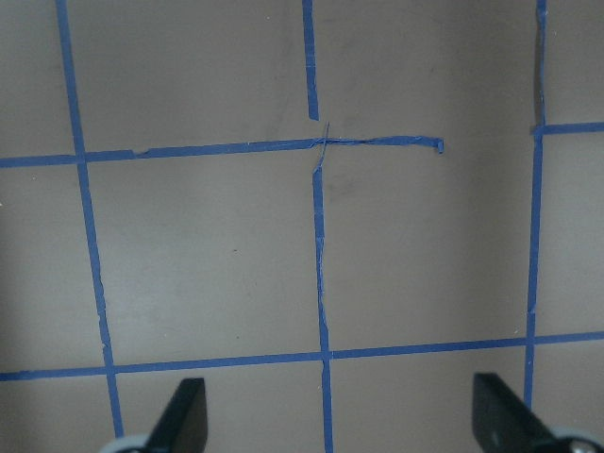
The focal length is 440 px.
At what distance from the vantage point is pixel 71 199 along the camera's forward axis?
0.467 meters

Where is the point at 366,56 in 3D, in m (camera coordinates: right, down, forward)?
(0.065, -0.177, 0.451)

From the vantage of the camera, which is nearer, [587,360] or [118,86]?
[118,86]

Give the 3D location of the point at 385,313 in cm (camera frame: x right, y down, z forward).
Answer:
(9.4, 9.8, 50.1)

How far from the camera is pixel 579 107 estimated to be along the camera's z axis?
0.467 m

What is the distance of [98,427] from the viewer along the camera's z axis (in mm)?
514

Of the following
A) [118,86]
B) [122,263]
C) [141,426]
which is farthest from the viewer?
[141,426]

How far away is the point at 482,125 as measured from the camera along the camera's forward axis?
18.39 inches

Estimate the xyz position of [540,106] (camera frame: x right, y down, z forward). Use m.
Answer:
(0.253, -0.130, 0.465)

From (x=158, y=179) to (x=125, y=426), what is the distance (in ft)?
0.967

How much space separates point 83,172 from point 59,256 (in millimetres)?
97

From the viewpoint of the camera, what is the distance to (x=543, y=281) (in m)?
0.500

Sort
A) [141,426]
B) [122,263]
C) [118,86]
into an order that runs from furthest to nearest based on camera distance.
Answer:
[141,426], [122,263], [118,86]

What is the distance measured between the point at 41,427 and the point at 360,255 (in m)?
0.425

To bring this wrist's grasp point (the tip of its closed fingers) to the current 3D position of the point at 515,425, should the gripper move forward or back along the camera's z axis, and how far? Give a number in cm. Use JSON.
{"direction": "back", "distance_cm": 4.5}

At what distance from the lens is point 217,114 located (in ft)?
1.499

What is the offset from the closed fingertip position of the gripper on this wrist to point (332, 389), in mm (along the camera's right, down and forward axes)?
(23, 132, 355)

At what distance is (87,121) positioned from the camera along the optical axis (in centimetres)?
45.4

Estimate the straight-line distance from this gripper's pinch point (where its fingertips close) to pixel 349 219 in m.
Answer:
0.329

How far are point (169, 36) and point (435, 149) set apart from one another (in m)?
0.299

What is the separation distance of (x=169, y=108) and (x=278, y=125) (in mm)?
115

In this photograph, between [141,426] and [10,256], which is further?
[141,426]

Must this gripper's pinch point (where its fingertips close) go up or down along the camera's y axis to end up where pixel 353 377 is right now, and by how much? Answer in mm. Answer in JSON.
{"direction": "down", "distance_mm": 118}

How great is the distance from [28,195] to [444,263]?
459 millimetres

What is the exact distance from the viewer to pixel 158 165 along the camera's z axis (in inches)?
18.26

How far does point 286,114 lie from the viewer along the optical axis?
0.459 meters

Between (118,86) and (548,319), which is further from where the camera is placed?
(548,319)
